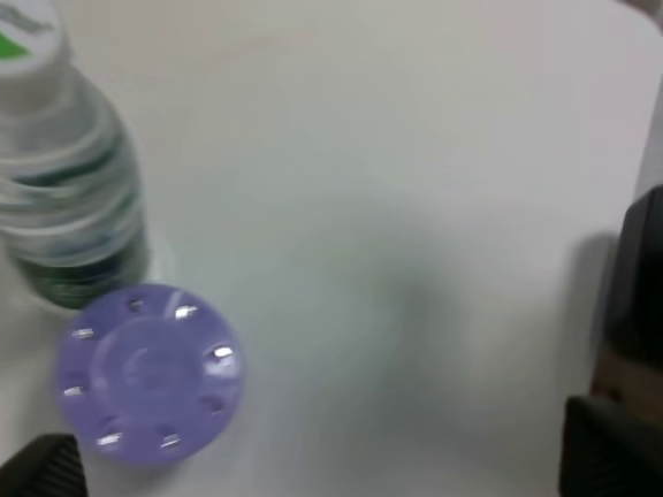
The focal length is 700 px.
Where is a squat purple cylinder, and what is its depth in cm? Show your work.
Position in the image: (146, 373)
Opposite edges: (65, 417), (231, 333)
Size in pixels = sqrt((231 - 65)**2 + (417 - 333)**2) = 186 px
True size ~ 7.1 cm
Depth = focal length * true size / size in pixels = 700 * 7.1 / 186 = 26.7 cm
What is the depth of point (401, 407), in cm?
34.9
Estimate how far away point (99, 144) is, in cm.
22.6
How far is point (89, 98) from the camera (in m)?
0.217
